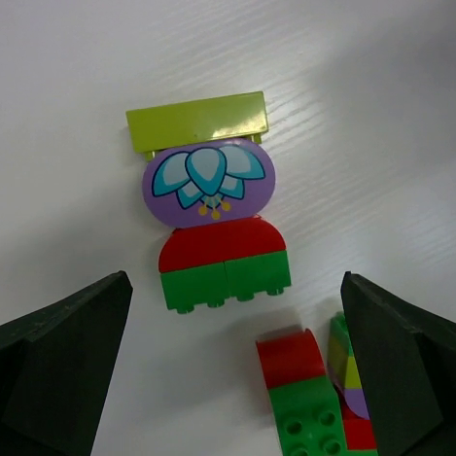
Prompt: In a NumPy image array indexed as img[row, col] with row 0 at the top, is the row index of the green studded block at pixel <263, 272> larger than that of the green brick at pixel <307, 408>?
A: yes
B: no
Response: B

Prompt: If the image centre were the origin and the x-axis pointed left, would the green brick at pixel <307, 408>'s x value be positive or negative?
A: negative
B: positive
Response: A

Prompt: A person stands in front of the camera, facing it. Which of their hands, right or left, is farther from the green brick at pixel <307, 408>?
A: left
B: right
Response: B

